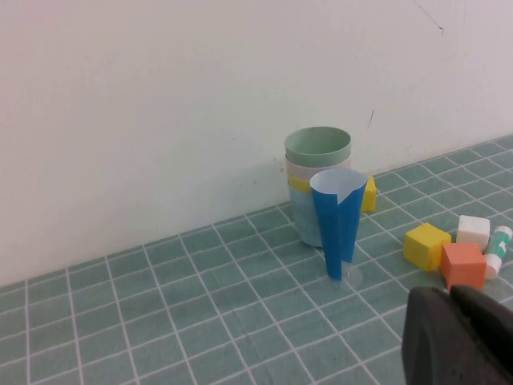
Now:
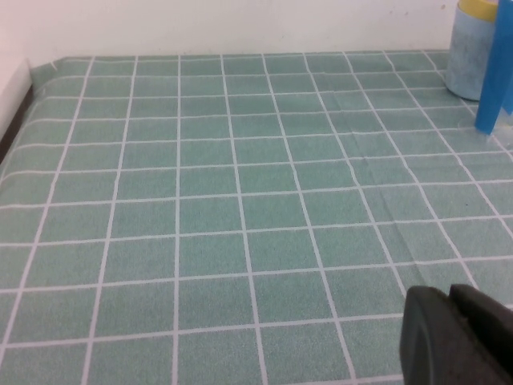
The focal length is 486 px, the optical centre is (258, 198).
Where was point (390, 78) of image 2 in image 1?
[255, 241]
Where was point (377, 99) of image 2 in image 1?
[248, 266]
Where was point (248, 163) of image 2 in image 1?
[147, 373]
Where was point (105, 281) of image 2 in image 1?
out of view
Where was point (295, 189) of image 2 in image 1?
out of view
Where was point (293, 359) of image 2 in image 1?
out of view
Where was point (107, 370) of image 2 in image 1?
out of view
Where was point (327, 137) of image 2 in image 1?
[213, 321]
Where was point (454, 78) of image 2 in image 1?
[303, 234]
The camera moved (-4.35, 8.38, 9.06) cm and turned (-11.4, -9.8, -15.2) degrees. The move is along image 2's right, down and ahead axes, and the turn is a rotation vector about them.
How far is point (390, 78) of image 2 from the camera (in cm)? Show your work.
Same point in image 1: (255, 241)
Lens distortion: small
With the camera's turn undone = (255, 241) rotated by (11.4, 9.8, 15.2) degrees = (340, 154)
Disparity in y = 154 - 78 = 76 px
Pixels from centre = 154 - 198 = -44 px
Depth = (focal length · move down - pixels from centre · move ahead) / disparity = (486 · 8.38 - (-44) · 9.06) / 76 = (4072.68 - (-398.64)) / 76 = 4471.32 / 76 = 58.8 cm
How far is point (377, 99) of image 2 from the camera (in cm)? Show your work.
Same point in image 1: (248, 266)
Lens distortion: small
With the camera's turn undone = (248, 266) rotated by (11.4, 9.8, 15.2) degrees = (326, 176)
Disparity in y = 176 - 99 = 77 px
Pixels from centre = 176 - 198 = -22 px
Depth = (focal length · move down - pixels from centre · move ahead) / disparity = (486 · 8.38 - (-22) · 9.06) / 77 = (4072.68 - (-199.32)) / 77 = 4272 / 77 = 55.5 cm
